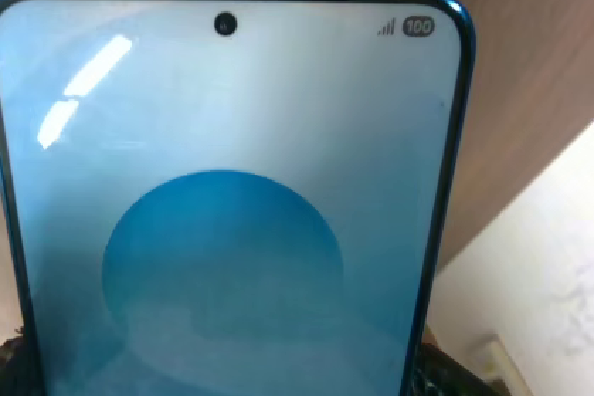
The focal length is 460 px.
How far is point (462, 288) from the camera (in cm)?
80.9
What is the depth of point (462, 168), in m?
0.459
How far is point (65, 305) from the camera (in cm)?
8.6
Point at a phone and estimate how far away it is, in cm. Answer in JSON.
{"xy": [227, 118], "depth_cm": 7.4}
